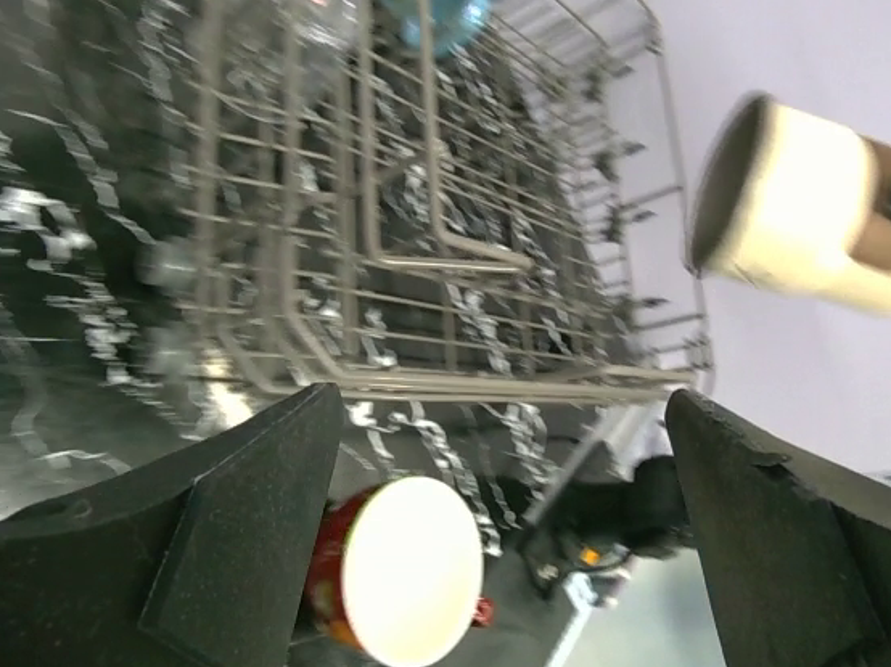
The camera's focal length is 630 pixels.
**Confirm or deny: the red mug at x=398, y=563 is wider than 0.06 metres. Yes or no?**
yes

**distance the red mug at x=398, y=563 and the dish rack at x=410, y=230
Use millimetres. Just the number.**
298

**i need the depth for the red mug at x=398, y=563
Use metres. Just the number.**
0.375

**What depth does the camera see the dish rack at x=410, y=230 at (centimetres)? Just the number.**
56.7

